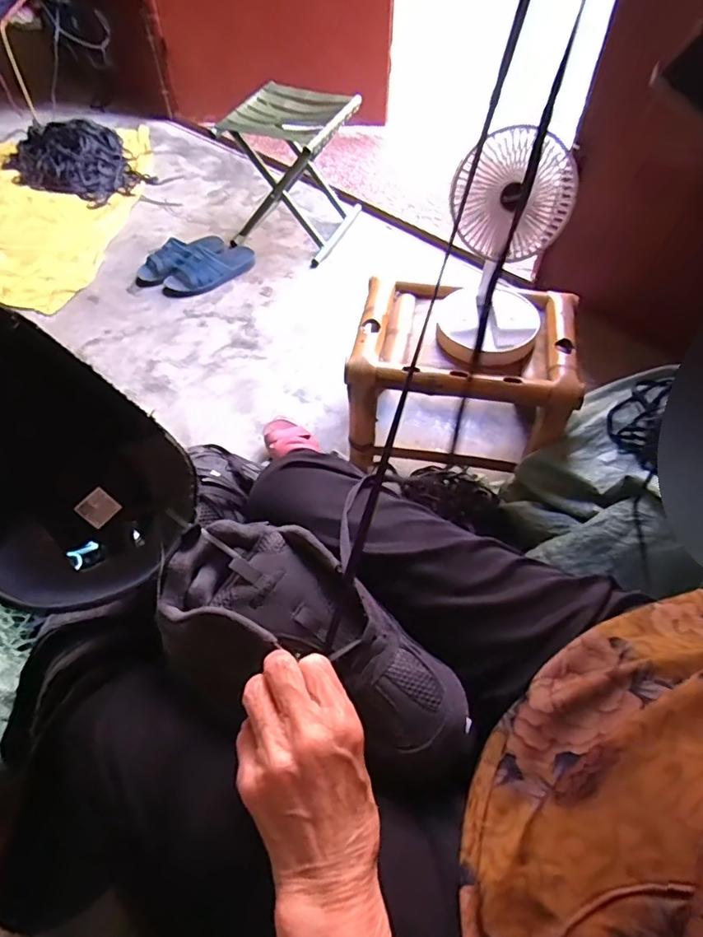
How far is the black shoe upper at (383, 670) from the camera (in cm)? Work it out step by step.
Edge pixels: (196, 524), (448, 771)
Real size ≈ 25.5 cm
Size in the image = √((448 - 196)² + (771 - 524)²) = 353 px
Focal length ≈ 530 px
Depth = focal length · real size / size in the image = 530 · 25.5 / 353 = 38.3 cm
